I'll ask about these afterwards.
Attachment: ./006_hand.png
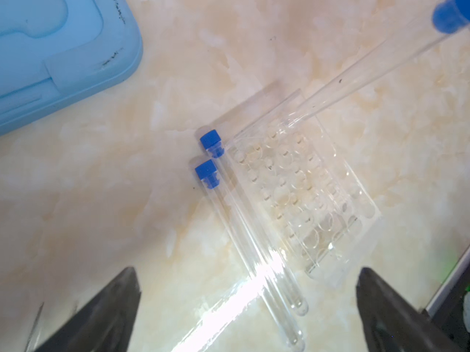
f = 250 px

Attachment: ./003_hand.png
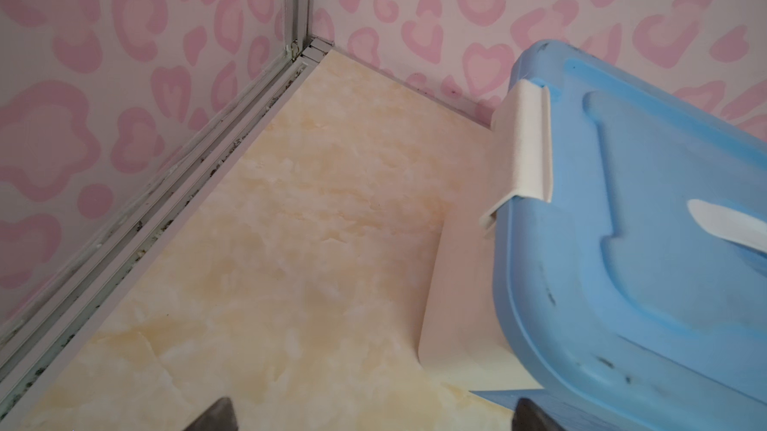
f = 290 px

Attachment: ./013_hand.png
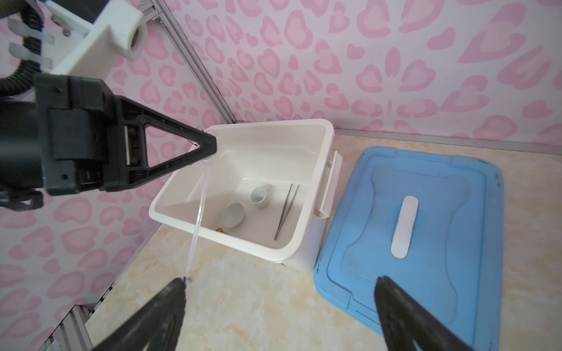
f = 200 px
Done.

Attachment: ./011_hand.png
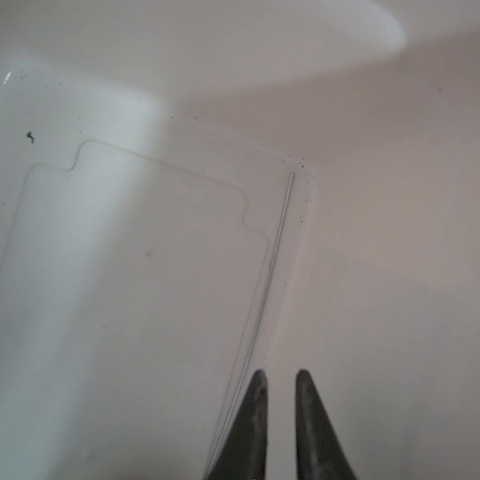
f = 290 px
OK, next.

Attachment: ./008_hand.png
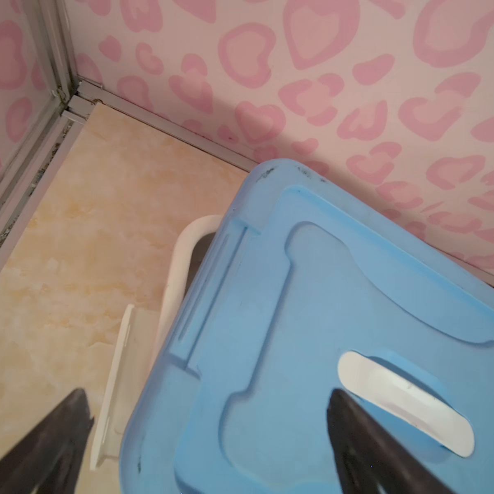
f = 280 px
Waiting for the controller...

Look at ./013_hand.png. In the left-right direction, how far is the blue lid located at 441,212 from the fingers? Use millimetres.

283 millimetres to the right

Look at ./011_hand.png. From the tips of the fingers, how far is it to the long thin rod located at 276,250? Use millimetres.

94 millimetres

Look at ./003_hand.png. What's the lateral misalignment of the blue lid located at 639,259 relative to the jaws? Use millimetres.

130 millimetres to the right

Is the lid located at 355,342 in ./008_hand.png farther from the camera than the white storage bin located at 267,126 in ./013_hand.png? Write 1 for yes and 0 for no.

0

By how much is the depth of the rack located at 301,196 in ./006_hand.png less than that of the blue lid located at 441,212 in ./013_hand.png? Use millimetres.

111 millimetres

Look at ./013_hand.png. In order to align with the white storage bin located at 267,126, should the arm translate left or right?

left

